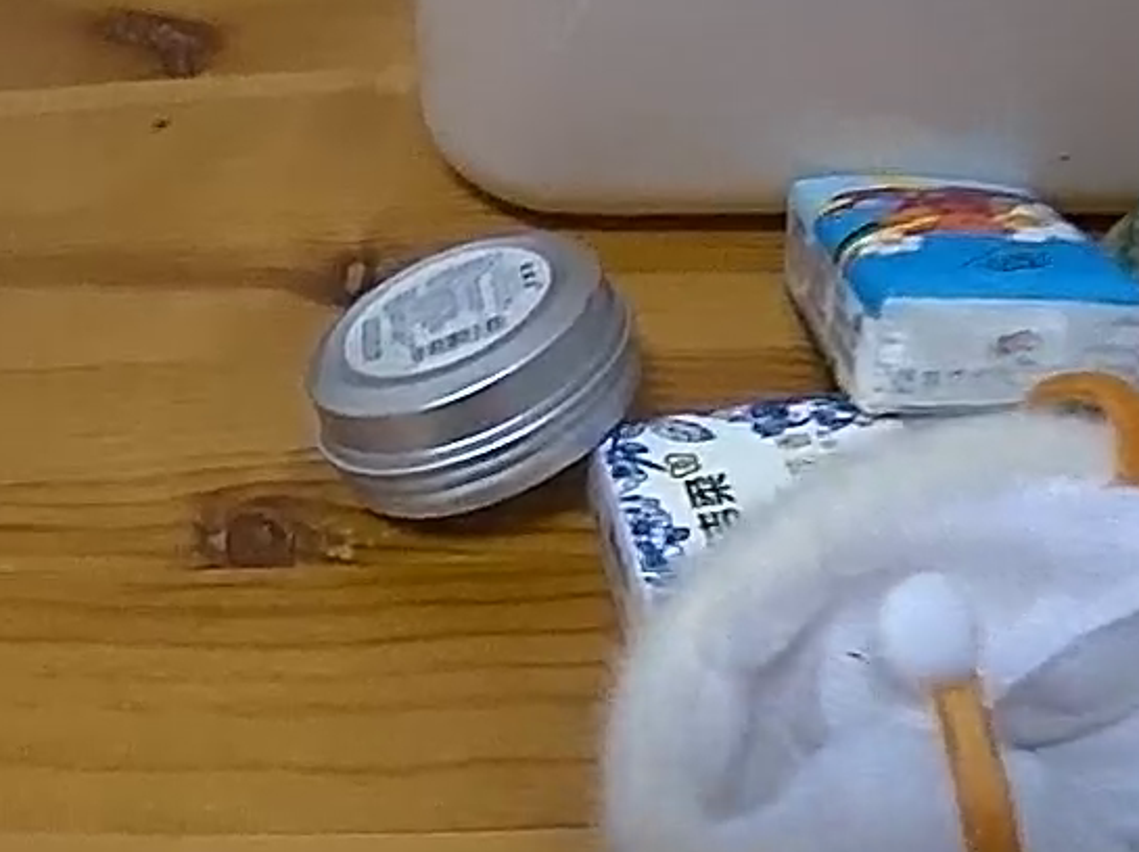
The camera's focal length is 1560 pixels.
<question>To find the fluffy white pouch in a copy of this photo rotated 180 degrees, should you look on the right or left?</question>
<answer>left</answer>
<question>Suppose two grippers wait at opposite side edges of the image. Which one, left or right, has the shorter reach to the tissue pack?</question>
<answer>right</answer>
